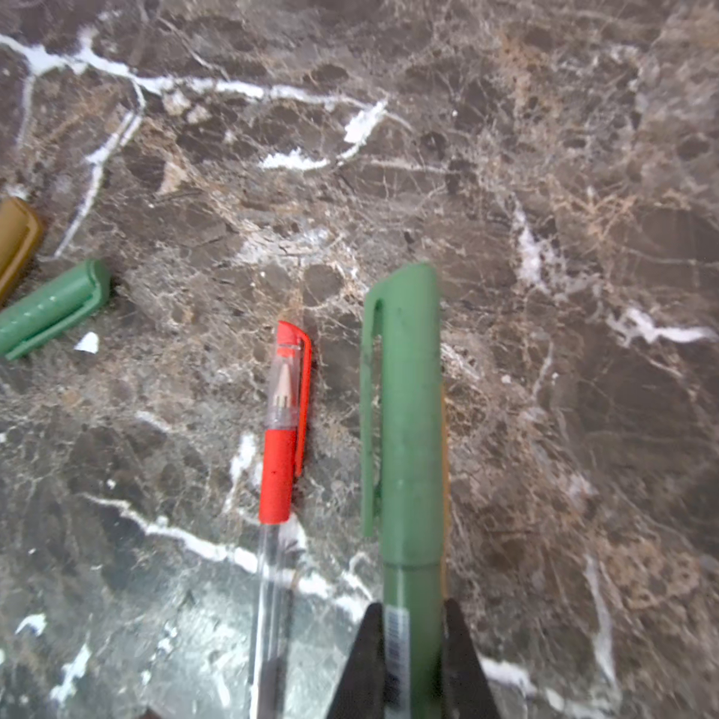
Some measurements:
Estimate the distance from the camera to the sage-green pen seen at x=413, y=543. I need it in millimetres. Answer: 78
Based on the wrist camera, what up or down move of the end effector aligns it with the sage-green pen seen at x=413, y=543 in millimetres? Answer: up 23
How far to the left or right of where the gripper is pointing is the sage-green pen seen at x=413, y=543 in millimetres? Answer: left 4
